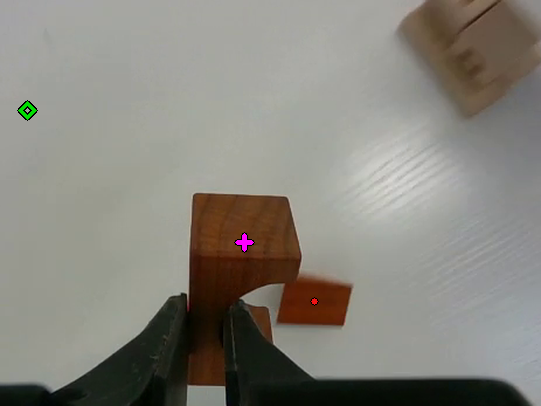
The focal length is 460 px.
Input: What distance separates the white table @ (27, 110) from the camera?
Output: 34.9 cm
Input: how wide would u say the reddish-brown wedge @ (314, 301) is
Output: 3.0 cm
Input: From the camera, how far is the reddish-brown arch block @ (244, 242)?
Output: 12.3 cm
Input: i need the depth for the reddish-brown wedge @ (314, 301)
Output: 29.1 cm
